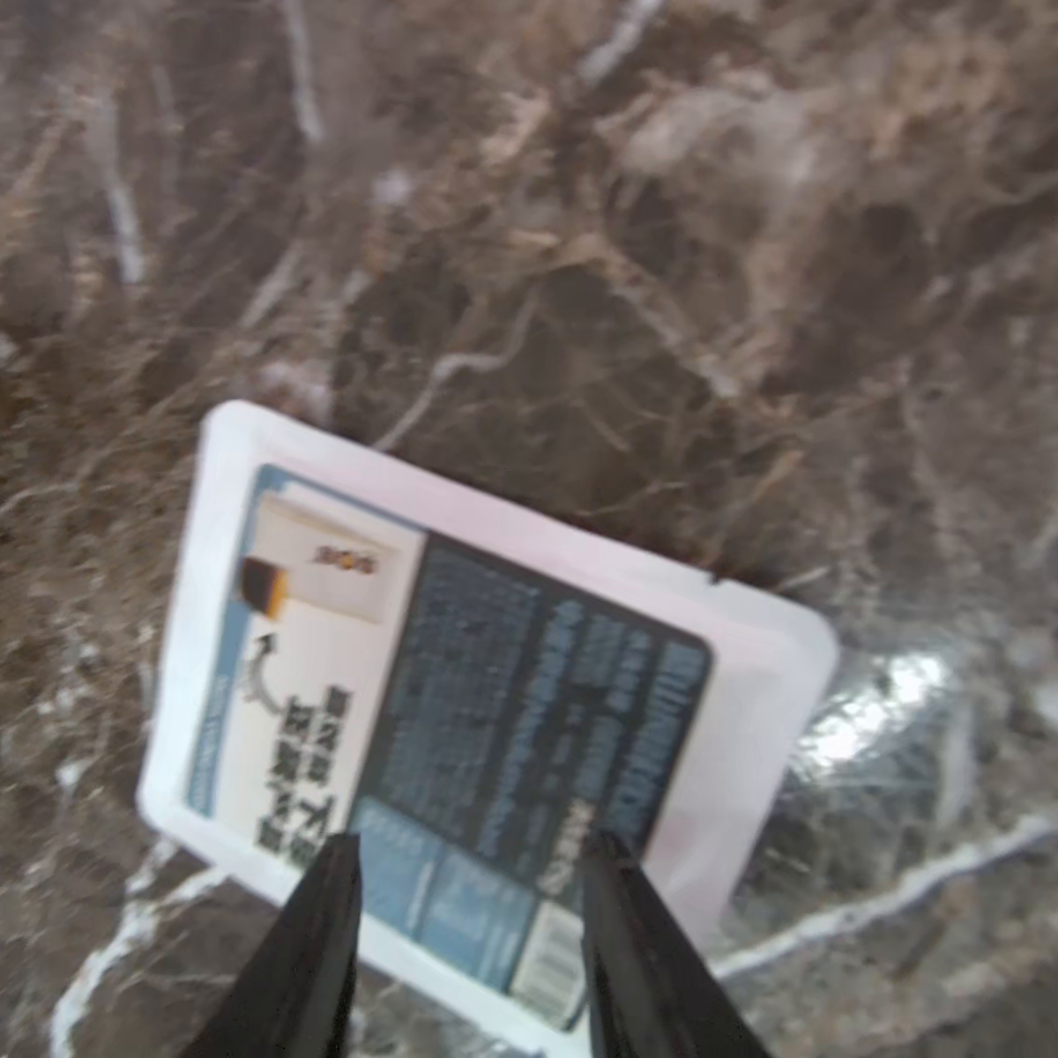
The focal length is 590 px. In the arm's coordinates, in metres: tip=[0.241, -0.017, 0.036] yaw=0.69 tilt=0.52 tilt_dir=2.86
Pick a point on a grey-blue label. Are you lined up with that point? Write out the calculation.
Grey-blue label: at (451, 660)
Going straight down, the gripper lands at: (501, 812)
Gap right in the image ≈ -0.010 m
Gap up in the image ≈ 0.027 m
Image right, in the arm's axes = (cos(yaw), sin(yaw)) = (cos(0.69), sin(0.69)) = (0.771, 0.637)
Image up, in the arm's axes = (-sin(yaw), cos(yaw)) = (-0.637, 0.771)
Move = gap right × image right + gap up × image up = -0.010 × (0.771, 0.637) + 0.027 × (-0.637, 0.771) = (-0.025, 0.014) m
Goal = tip + move = (0.241, -0.017) + (-0.025, 0.014) = (0.216, -0.003) m
Distance to move = √((-0.025)² + 0.014²) = 0.029 m
Lined up (within 0.02 m)? 0.029 ≥ 0.02, so no
